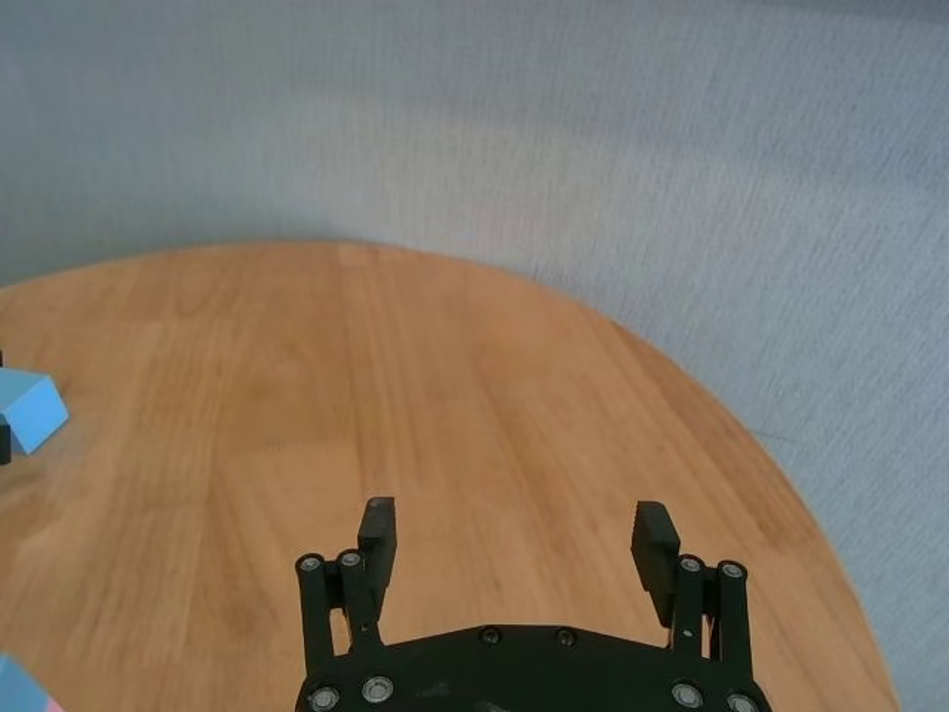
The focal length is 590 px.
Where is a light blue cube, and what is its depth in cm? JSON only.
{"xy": [34, 411], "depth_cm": 30.1}
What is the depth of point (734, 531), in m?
0.294
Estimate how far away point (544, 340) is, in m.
0.415
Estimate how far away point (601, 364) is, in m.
0.397
